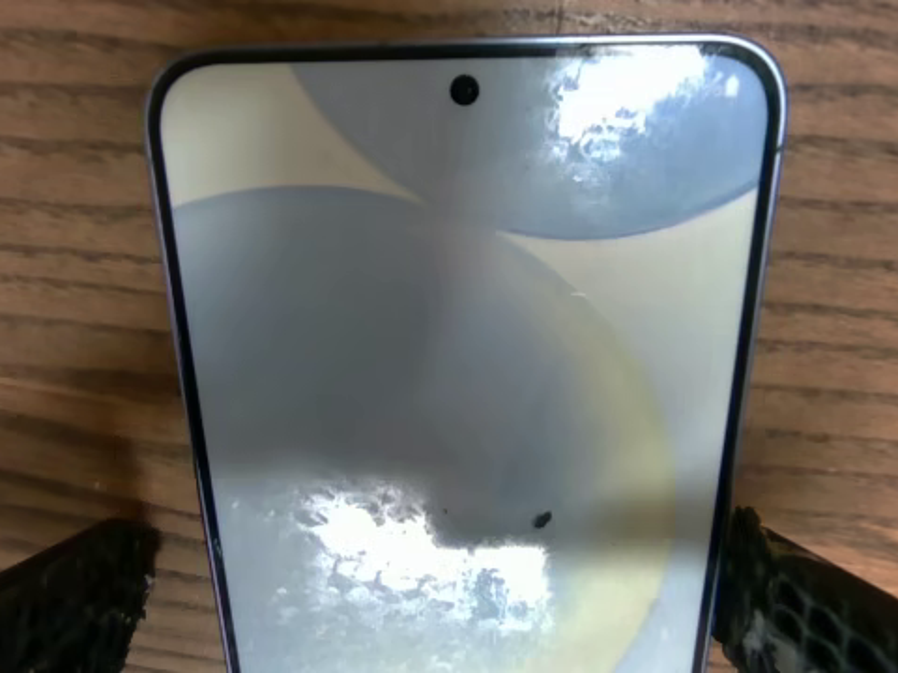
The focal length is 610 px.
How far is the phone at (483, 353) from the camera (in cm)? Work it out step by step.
Real size ≈ 7.4 cm
Edge pixels: (178, 353), (751, 353)
Size in the image = 751 - 178 = 573 px
Depth = focal length × real size / size in the image = 610 × 7.4 / 573 = 7.9 cm
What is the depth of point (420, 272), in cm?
7.5
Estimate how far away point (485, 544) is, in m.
0.09
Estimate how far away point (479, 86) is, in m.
0.07
